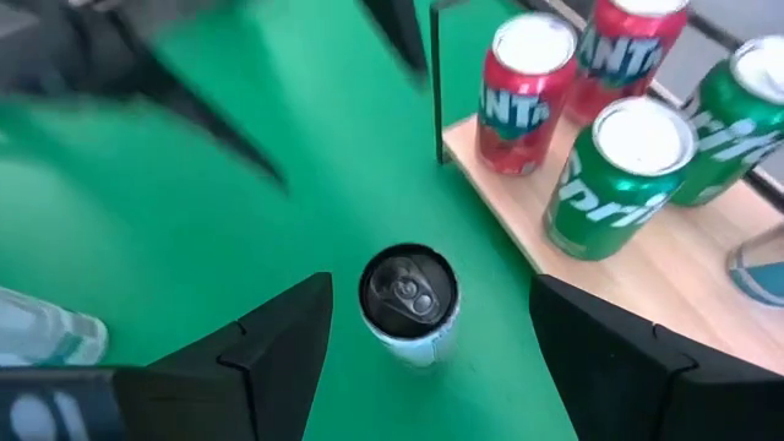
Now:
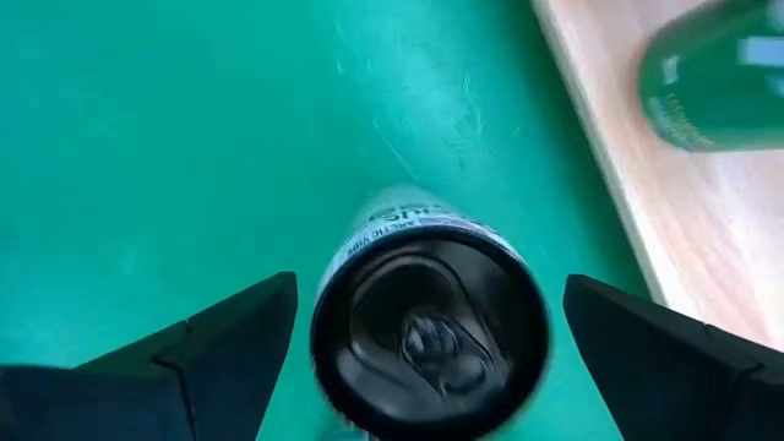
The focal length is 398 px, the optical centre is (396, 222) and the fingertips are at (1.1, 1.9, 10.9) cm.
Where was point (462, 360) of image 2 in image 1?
[421, 298]
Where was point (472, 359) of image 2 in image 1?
[426, 298]
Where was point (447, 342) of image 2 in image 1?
[417, 292]
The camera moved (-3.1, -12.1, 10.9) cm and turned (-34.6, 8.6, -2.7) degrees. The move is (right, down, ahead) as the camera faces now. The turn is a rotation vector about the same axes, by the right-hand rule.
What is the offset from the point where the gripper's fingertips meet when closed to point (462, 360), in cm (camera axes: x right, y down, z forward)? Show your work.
Match in image 1: (421, 298)
Lens distortion: small
Corrected for the turn = (421, 298) rotated by (34.6, -8.6, 2.7) degrees = (361, 46)
Disparity in y = 46 − 360 = -314 px
Pixels from centre = 46 − 222 = -176 px
Depth = (focal length × move down − pixels from centre × move ahead) / disparity = (398 × (-12.1) − (-176) × 10.9) / (-314) = (-4815.8 − (-1918.4)) / (-314) = -2897.4 / (-314) = 9.2 cm
Right of the camera = (x − centre x) × depth / focal length = (462 − 396) × 9.2 / 398 = 1.5 cm
Down from the camera = (y − centre y) × depth / focal length = (360 − 222) × 9.2 / 398 = 3.2 cm
From the fingertips = (right, down, depth) − fingertips = (1.5, 3.2, 9.2) − (1.1, 1.9, 10.9) = (0.4, 1.3, -1.7) cm
Between the fingers? yes
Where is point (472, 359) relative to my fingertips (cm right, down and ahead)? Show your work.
Match in image 1: (426, 298)
Lens distortion: small
Corrected for the turn = (426, 298) rotated by (34.6, -8.6, 2.7) degrees = (366, 46)
Disparity in y = 46 − 359 = -313 px
Pixels from centre = 46 − 222 = -176 px
Depth = (focal length × move down − pixels from centre × move ahead) / disparity = (398 × (-12.1) − (-176) × 10.9) / (-313) = (-4815.8 − (-1918.4)) / (-313) = -2897.4 / (-313) = 9.3 cm
Right of the camera = (x − centre x) × depth / focal length = (472 − 396) × 9.3 / 398 = 1.8 cm
Down from the camera = (y − centre y) × depth / focal length = (359 − 222) × 9.3 / 398 = 3.2 cm
From the fingertips = (right, down, depth) − fingertips = (1.8, 3.2, 9.3) − (1.1, 1.9, 10.9) = (0.7, 1.3, -1.6) cm
Between the fingers? yes
